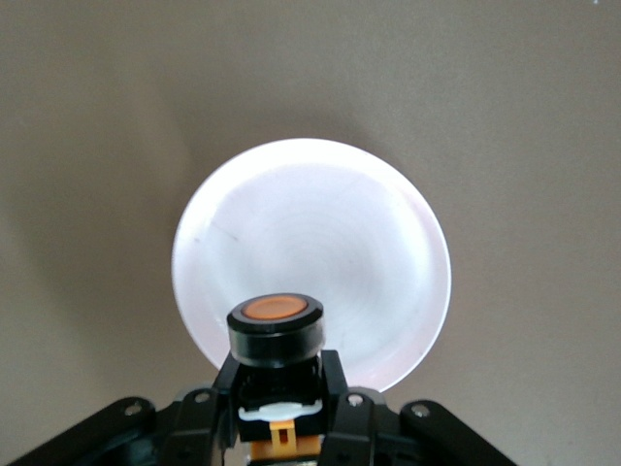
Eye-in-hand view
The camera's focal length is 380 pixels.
Find the orange switch and give the pixel. column 277, row 331
